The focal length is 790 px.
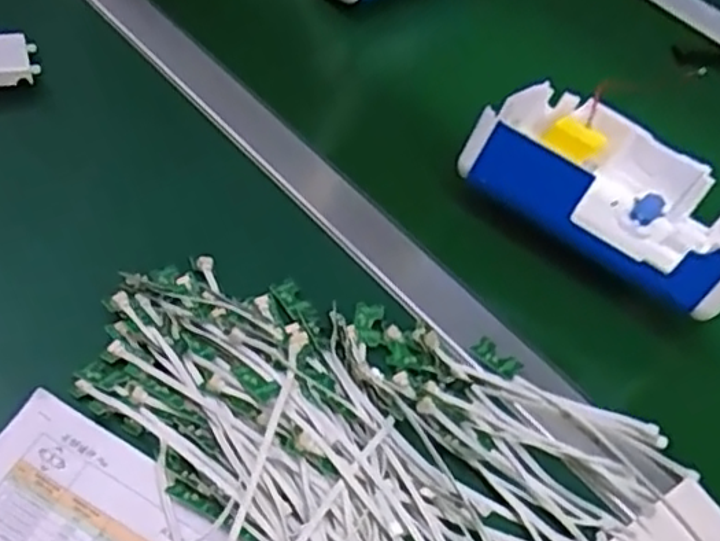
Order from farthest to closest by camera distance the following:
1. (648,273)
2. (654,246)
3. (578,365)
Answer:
(578,365) → (654,246) → (648,273)

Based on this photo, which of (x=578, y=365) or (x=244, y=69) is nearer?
(x=578, y=365)

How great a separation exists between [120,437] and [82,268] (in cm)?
20.7

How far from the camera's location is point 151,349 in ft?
1.415

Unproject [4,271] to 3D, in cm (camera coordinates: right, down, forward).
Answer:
(-25.9, -0.1, 54.6)

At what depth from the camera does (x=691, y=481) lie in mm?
460

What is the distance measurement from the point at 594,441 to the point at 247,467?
20.5 centimetres

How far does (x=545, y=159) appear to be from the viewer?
0.525m

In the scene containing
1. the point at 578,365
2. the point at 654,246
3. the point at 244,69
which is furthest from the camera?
the point at 244,69

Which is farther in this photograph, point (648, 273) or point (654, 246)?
point (654, 246)

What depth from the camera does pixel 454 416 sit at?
1.479 ft

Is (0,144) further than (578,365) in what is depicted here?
No

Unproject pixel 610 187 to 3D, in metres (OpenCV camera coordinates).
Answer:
(0.165, -0.053, 0.592)

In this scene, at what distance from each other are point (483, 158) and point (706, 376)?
543 mm

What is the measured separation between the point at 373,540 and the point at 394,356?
0.125 metres

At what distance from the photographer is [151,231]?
584 millimetres

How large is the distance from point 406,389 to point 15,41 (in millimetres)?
381

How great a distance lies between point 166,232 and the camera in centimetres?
58.4

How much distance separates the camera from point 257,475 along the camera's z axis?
1.264 ft

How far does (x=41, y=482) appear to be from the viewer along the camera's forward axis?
0.376 meters

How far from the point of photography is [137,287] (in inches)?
17.81

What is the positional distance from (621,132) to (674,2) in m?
0.219

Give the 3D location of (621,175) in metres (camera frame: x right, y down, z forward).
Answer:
(0.175, -0.062, 0.603)
